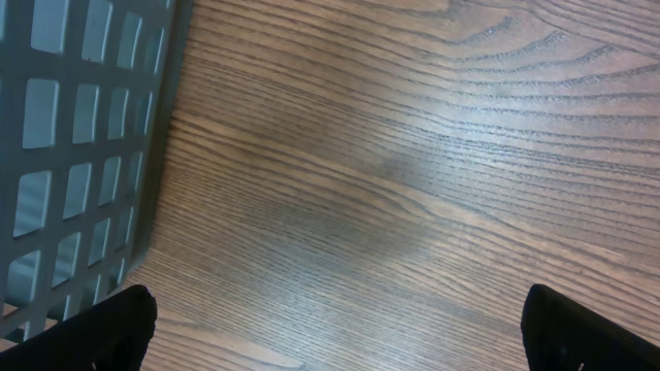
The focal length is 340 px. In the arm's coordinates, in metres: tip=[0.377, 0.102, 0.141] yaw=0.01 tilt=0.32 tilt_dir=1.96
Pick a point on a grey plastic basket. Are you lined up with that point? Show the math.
Grey plastic basket: pixel (90, 65)
Going straight down, the gripper lands at: (356, 202)
Offset right in the picture ≈ -0.109 m
Offset up in the picture ≈ 0.076 m
Picture right, in the arm's axes = (cos(yaw), sin(yaw)) = (cos(0.01), sin(0.01)) = (1.000, 0.010)
Picture up, in the arm's axes = (-sin(yaw), cos(yaw)) = (-0.010, 1.000)
Move = offset right × picture right + offset up × picture up = -0.109 × (1.000, 0.010) + 0.076 × (-0.010, 1.000) = (-0.110, 0.075) m
Target = tip + move = (0.377, 0.102) + (-0.110, 0.075) = (0.267, 0.177) m
Distance to move = √((-0.110)² + 0.075²) = 0.133 m
Lined up (within 0.02 m)? 0.133 ≥ 0.02, so no
